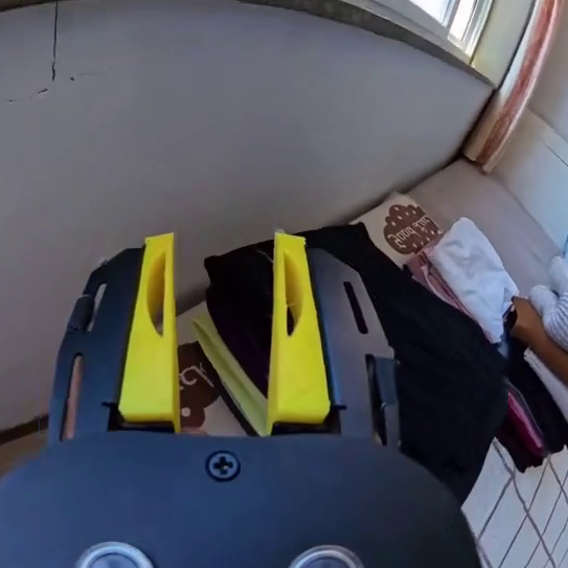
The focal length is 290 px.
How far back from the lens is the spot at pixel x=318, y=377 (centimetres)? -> Around 7.9 centimetres
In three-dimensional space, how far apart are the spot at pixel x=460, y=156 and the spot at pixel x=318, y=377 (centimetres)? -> Around 206.6 centimetres
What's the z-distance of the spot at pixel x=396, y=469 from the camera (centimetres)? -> Around 5.7 centimetres
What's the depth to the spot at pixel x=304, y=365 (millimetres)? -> Around 80 millimetres
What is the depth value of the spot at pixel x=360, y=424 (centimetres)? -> Around 7.0 centimetres
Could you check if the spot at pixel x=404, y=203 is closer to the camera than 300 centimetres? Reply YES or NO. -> YES
